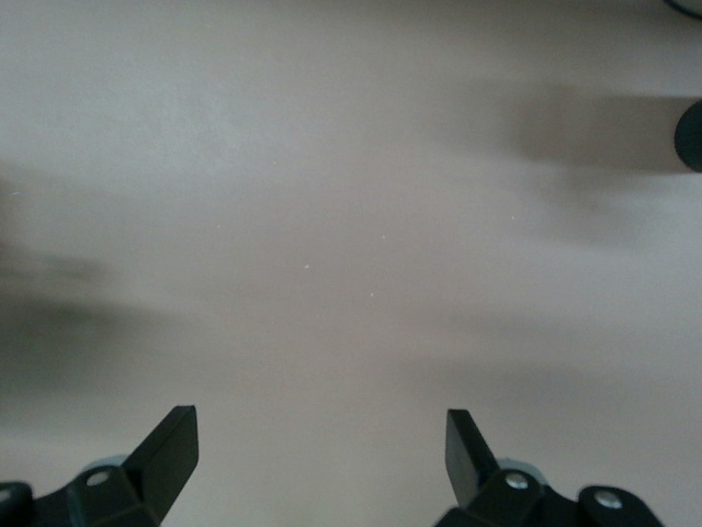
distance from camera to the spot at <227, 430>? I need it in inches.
24.2 inches
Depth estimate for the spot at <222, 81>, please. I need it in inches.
21.4 inches
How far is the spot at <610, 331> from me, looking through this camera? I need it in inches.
22.9 inches
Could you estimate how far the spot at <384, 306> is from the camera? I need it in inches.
23.0 inches
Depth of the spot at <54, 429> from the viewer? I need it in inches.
24.4 inches
